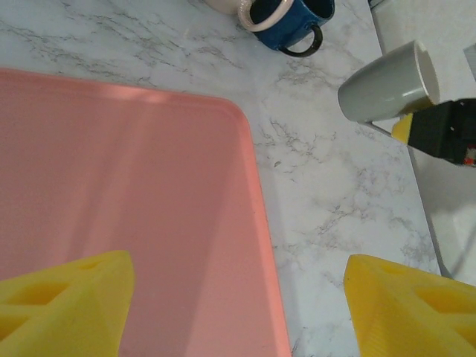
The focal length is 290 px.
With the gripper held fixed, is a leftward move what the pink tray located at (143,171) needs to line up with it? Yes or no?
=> No
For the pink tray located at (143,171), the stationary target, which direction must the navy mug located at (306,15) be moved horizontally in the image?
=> Left
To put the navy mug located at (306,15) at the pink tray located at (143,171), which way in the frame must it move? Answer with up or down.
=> Down
